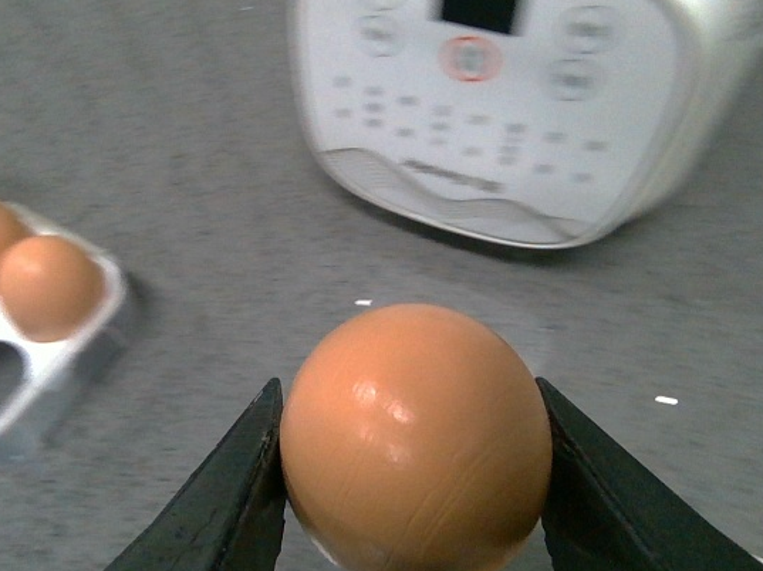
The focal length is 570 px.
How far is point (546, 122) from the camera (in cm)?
20.5
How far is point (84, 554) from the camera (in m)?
0.214
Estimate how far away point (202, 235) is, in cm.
31.0
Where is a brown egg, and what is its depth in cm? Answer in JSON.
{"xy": [418, 439], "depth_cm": 7.3}
